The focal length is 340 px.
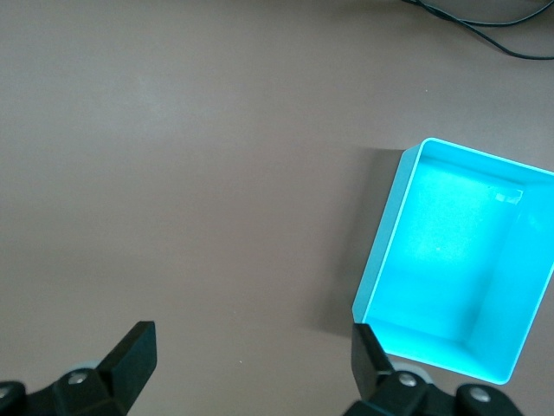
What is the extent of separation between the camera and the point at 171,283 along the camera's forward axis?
600 mm

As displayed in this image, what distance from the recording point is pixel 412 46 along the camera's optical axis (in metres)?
0.548

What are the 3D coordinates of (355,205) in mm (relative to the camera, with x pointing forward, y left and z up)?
(577, -131, 6)

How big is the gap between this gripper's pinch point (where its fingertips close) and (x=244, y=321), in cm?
46.6

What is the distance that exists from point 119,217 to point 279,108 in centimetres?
33.8

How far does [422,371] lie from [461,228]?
269mm

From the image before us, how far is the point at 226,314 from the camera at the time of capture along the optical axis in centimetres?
60.3

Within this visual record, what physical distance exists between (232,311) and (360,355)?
50.2cm

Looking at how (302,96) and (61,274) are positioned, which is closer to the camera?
(302,96)

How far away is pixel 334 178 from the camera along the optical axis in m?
0.573

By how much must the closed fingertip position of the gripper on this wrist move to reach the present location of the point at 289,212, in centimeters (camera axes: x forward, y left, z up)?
(41.7, -2.9, 5.4)

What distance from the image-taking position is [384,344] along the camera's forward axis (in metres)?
0.513

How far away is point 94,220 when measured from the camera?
1.940 ft

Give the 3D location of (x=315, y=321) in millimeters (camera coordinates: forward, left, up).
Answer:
(600, -65, -200)

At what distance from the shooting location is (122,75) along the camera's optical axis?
56.4cm

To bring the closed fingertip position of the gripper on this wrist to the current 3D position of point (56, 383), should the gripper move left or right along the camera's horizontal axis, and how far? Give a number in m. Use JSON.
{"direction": "left", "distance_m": 0.058}

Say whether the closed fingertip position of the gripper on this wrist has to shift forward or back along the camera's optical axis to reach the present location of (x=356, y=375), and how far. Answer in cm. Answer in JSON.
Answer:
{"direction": "back", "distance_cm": 2.6}

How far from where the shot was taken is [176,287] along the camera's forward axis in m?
0.600

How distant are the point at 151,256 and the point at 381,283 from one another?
0.411 meters

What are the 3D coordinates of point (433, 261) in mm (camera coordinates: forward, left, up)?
(581, -269, -90)

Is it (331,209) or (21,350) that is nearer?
(331,209)

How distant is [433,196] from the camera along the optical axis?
0.570m

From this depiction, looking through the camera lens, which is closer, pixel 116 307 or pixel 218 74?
pixel 218 74

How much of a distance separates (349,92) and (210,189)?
28.6 cm

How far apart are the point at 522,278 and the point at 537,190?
14.6 centimetres
